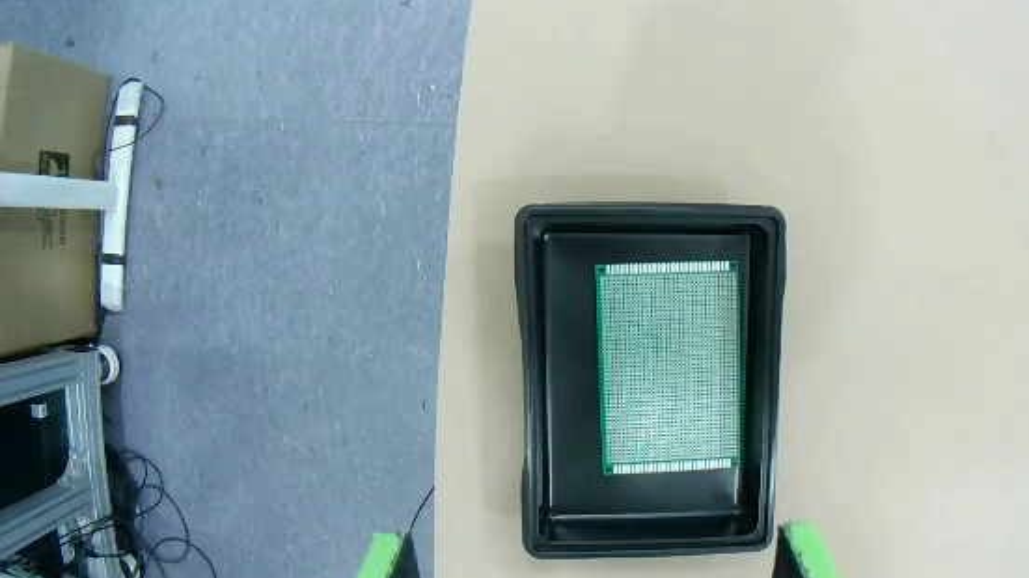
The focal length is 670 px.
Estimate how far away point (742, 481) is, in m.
0.377
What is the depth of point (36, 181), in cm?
86.5
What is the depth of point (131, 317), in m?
1.210
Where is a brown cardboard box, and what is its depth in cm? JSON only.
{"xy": [51, 99], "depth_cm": 94.0}
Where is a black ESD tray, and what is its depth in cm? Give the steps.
Pixel: (582, 511)
Opposite edges: (649, 206), (649, 554)
Size in the image = 554 - 206 = 348 px
Actual size ≈ 18.7 cm
Distance = focal length × actual size / size in the image = 670 × 18.7 / 348 = 36.0 cm
